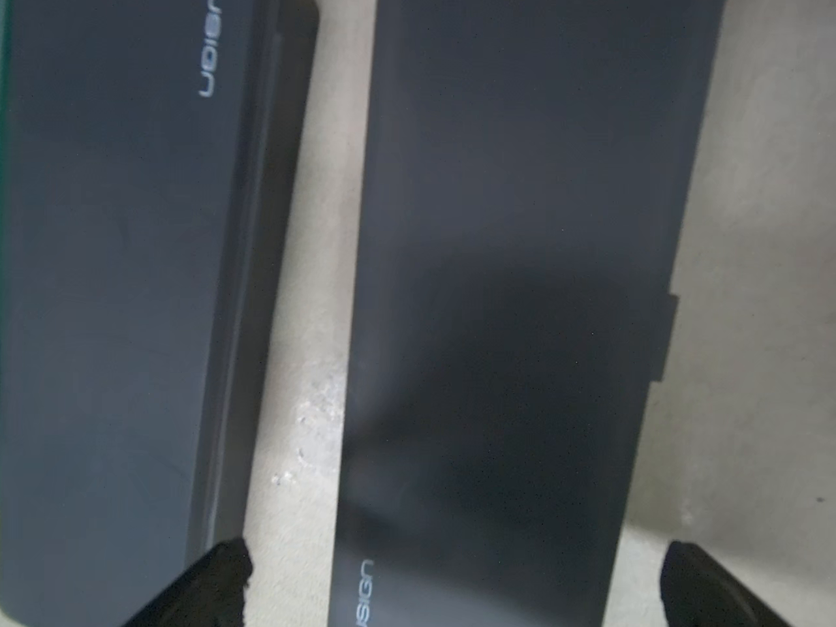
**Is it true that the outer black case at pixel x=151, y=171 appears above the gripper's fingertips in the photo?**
yes

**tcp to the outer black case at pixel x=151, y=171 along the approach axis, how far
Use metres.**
approx. 0.052 m

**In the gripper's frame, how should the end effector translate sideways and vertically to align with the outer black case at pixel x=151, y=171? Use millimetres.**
78 mm to the left / 70 mm up

